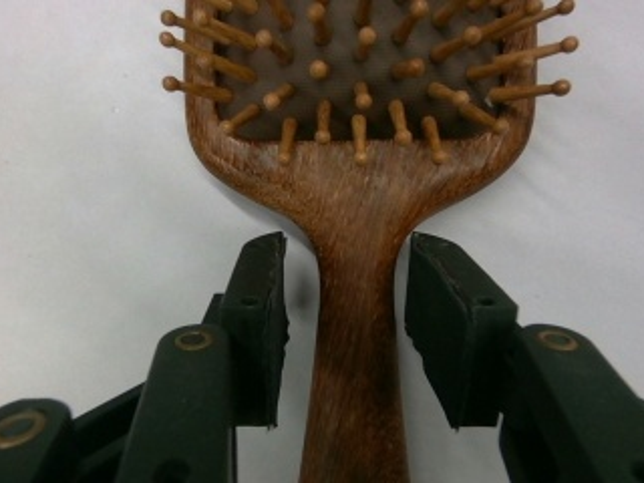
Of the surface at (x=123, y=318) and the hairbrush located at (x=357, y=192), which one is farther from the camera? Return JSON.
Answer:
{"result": "surface at (x=123, y=318)"}
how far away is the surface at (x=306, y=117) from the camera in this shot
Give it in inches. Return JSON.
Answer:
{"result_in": 3.5}
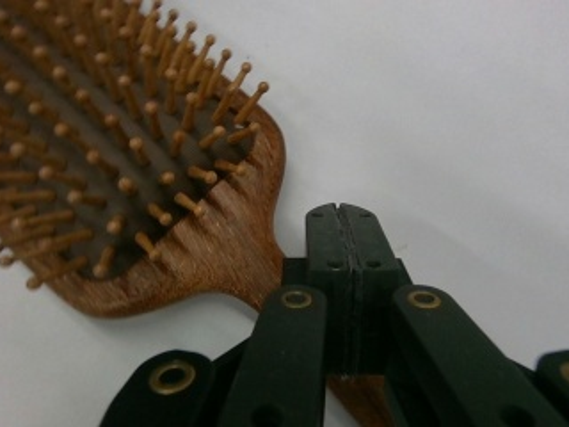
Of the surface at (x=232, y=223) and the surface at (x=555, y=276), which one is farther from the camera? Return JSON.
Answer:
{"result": "surface at (x=555, y=276)"}
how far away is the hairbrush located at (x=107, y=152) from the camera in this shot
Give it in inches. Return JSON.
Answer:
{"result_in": 4.3}
